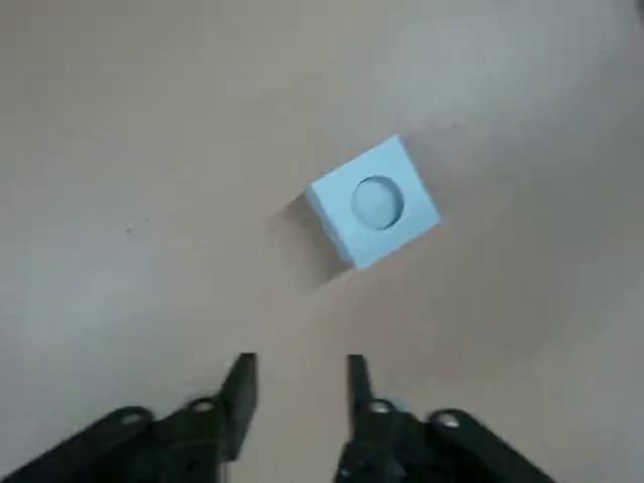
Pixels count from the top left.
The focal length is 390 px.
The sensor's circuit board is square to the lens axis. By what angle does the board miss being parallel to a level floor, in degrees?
7
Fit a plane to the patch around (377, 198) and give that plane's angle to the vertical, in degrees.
88
